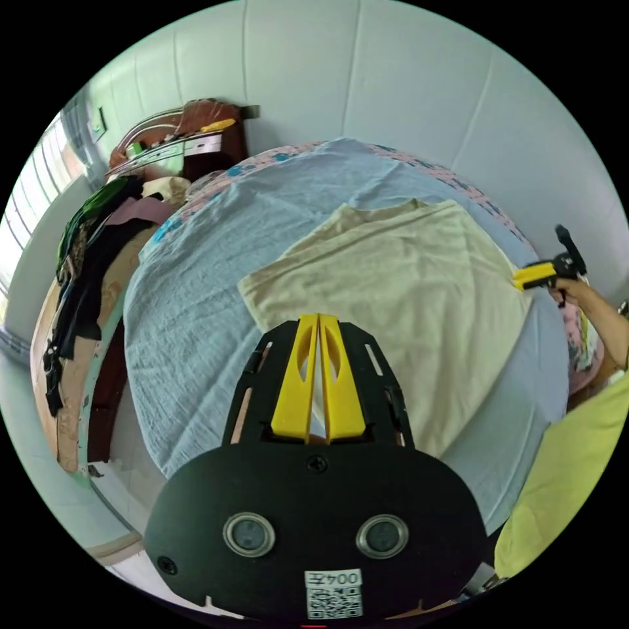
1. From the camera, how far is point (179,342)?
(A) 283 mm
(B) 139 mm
A
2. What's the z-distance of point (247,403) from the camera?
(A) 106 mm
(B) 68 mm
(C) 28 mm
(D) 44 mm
B
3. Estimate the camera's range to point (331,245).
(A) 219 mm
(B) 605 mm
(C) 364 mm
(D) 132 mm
C
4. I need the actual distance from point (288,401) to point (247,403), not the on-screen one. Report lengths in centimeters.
1.7 cm.
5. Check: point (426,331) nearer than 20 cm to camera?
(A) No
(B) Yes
A
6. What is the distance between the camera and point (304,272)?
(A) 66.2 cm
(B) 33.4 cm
B
